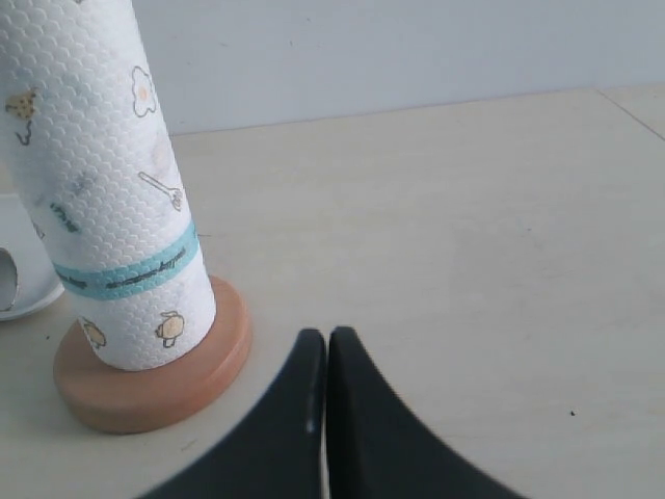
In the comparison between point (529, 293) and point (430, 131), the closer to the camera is point (529, 293).
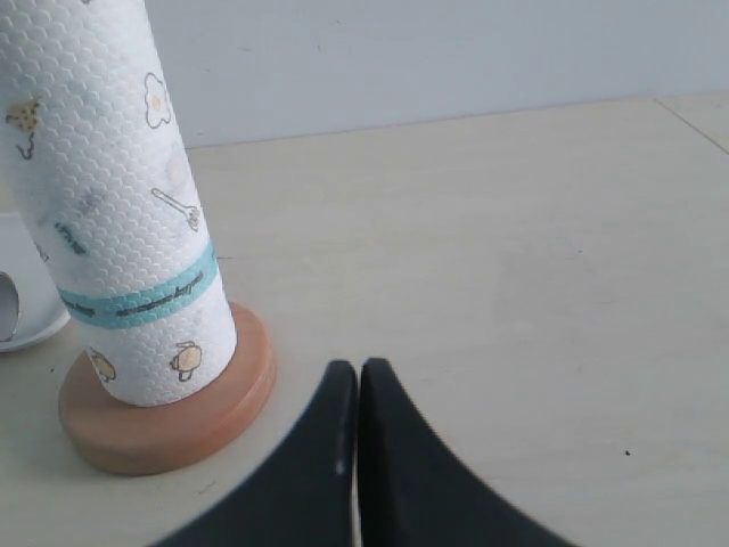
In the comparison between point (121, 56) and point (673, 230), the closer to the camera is point (121, 56).
